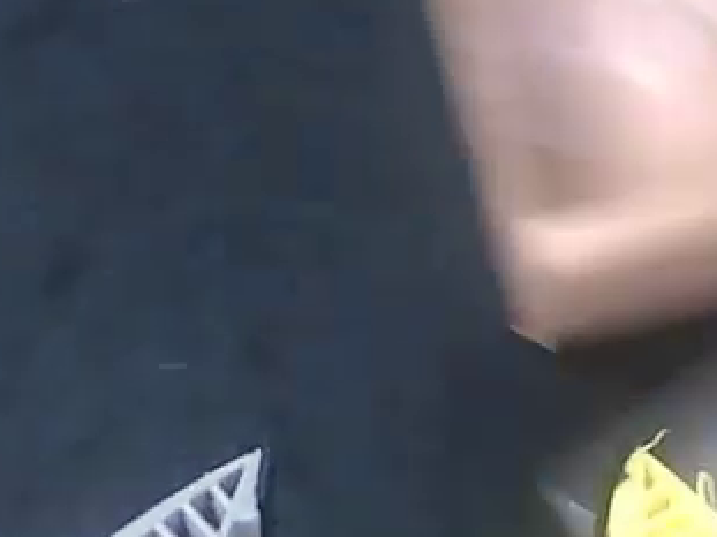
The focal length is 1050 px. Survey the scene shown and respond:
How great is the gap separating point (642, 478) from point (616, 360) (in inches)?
2.71

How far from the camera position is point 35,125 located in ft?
0.754

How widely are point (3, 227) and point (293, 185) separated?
6.3 cm

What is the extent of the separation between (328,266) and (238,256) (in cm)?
1.9

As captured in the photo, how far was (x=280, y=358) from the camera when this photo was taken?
0.204 m

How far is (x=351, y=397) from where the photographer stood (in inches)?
7.81

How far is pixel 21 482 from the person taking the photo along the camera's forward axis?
0.206m

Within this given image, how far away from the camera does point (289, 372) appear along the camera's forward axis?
0.664ft

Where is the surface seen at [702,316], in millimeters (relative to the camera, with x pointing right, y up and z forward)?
(63, -9, 191)

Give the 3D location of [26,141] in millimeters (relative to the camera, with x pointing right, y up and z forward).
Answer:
(-71, 27, 229)

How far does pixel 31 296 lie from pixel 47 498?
0.138 ft

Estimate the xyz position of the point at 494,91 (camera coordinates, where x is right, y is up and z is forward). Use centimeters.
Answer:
(2.7, 3.5, 21.2)

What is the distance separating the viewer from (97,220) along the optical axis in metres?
0.220

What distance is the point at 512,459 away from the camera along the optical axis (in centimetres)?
18.9

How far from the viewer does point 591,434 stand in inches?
7.39

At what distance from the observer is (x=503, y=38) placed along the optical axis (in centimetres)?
21.5

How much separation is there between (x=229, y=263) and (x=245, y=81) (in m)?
0.040

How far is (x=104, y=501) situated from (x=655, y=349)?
0.356 feet
